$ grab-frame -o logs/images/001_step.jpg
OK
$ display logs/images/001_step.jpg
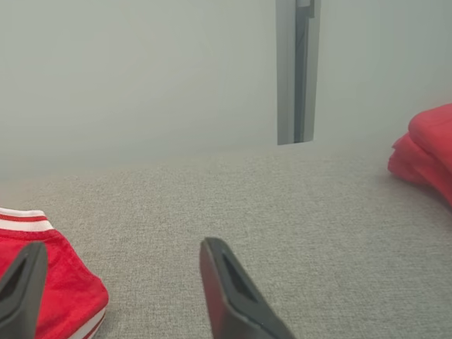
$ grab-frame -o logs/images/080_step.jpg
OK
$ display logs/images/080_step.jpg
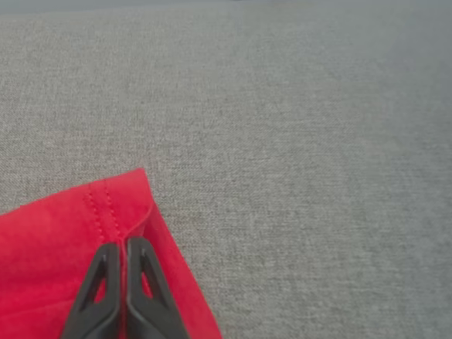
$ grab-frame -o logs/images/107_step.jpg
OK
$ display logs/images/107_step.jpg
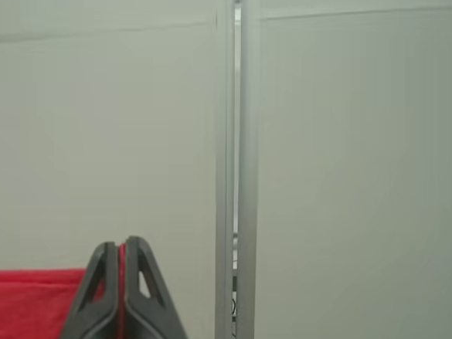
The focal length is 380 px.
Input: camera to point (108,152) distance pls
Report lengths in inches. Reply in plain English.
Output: Its depth is about 29.1 inches.
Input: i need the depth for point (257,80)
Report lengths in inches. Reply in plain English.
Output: Roughly 30.3 inches from the viewpoint.
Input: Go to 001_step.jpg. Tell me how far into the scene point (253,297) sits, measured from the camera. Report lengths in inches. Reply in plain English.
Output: Somewhere near 3.6 inches.
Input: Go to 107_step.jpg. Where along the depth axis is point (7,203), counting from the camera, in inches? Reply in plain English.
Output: Looks like 28.2 inches.
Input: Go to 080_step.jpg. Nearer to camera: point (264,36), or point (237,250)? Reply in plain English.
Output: Should be point (237,250).
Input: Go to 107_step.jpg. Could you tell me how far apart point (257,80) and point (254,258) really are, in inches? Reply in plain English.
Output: That's roughly 13.0 inches.
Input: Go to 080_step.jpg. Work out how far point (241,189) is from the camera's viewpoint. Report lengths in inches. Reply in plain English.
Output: Maybe 5.8 inches.
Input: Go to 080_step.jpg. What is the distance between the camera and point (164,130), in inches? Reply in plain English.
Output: 6.5 inches, roughly.
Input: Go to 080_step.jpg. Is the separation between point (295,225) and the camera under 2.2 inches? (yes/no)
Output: No.
